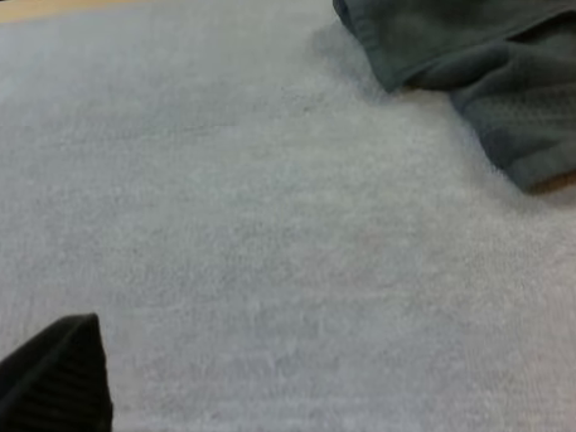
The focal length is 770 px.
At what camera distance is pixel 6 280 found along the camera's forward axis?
0.534 m

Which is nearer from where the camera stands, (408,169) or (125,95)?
(408,169)

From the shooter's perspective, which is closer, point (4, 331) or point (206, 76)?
point (4, 331)

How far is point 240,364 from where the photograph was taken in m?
0.437

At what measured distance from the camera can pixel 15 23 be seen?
780 mm

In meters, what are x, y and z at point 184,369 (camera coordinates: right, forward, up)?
(-0.059, 0.444, -0.088)

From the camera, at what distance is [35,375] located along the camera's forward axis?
8.9 centimetres

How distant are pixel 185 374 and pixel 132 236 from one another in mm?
126

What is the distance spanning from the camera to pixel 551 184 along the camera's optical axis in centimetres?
46.2

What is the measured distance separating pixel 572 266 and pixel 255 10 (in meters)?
0.382

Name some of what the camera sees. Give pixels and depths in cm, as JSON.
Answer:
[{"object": "crumpled towel", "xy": [522, 57], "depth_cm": 48.0}]

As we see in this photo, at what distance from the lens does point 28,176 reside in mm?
605

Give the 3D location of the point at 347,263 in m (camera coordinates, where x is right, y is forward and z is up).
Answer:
(0.036, 0.464, -0.029)

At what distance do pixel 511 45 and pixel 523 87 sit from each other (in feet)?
0.098

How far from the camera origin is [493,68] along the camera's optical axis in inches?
19.43

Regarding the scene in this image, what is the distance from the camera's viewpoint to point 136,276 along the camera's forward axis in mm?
503

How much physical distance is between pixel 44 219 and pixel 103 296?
102mm

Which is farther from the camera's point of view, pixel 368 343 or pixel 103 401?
pixel 368 343
